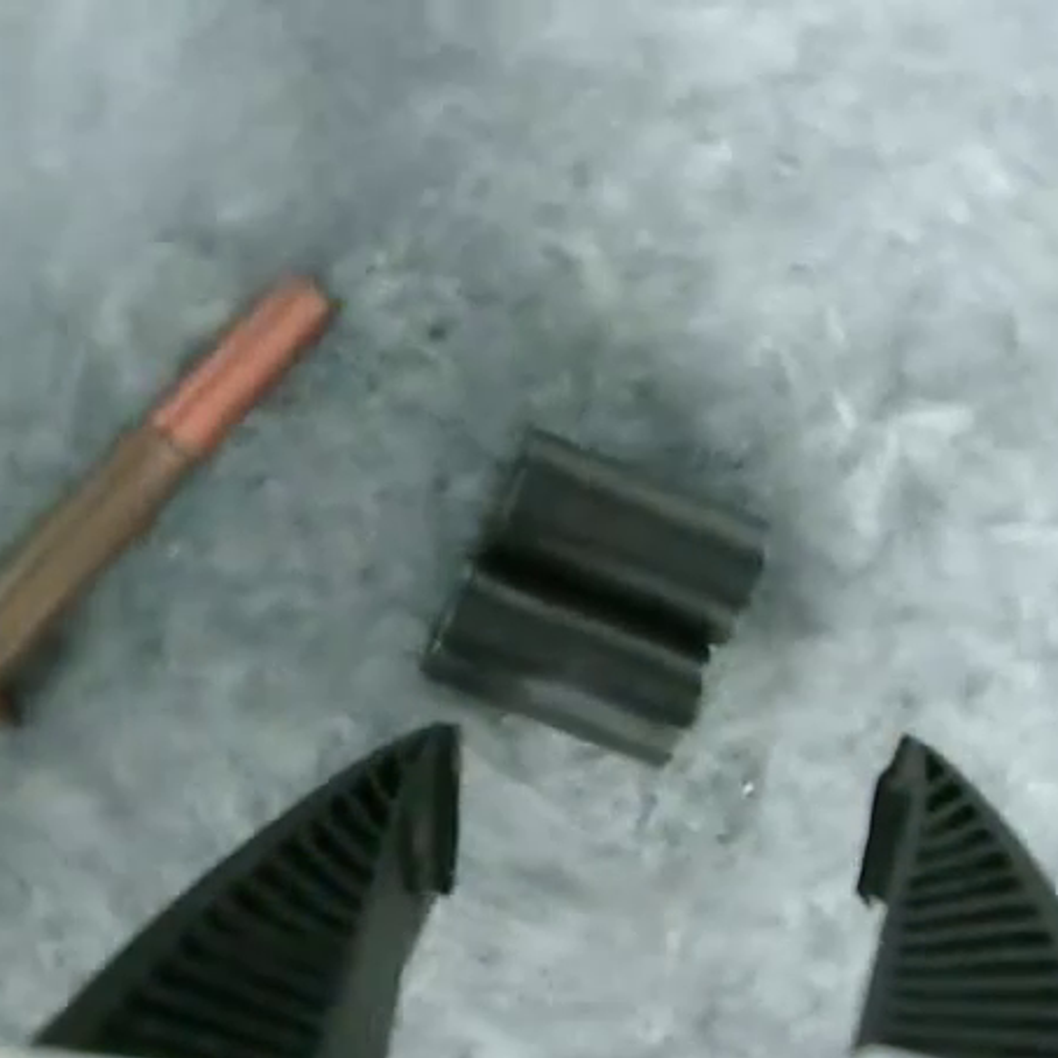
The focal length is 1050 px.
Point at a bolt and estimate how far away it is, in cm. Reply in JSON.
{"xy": [99, 525], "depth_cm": 13.0}
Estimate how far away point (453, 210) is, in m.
0.146
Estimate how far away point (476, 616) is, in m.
0.130
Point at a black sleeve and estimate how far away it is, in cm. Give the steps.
Position in the image: (597, 595)
Opposite edges: (546, 723), (646, 477)
Apparent size = sqrt((646 - 546)**2 + (723 - 477)**2) = 266 px
True size ~ 3.4 cm
Distance from the camera = focal length * true size / apparent size = 1050 * 3.4 / 266 = 13.4 cm
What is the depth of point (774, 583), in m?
0.146
